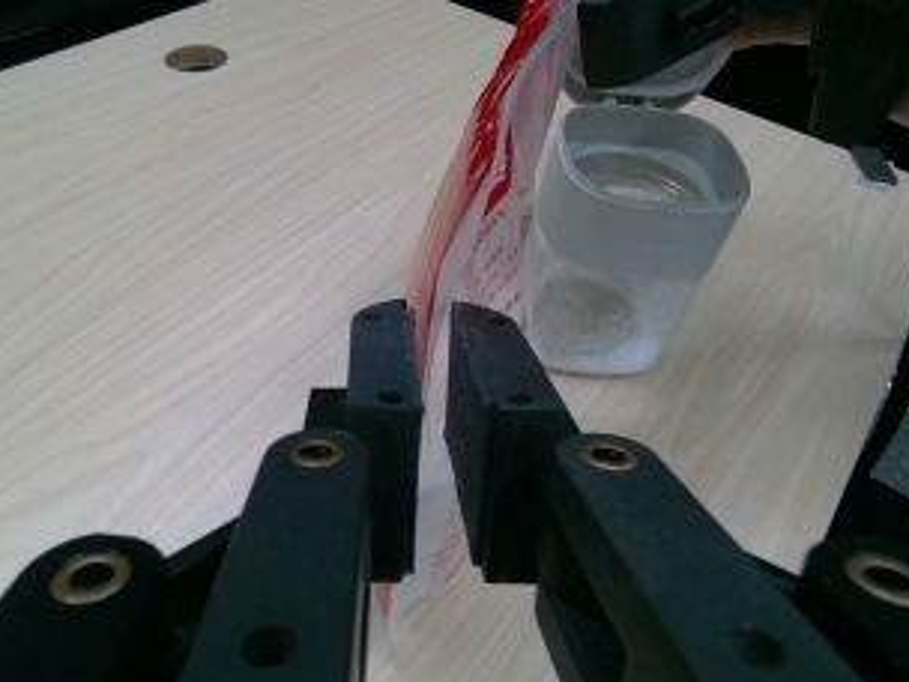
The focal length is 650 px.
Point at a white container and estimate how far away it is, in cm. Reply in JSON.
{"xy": [593, 294], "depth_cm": 27.8}
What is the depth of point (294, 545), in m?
0.06
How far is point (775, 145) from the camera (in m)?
0.48
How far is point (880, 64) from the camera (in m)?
0.20
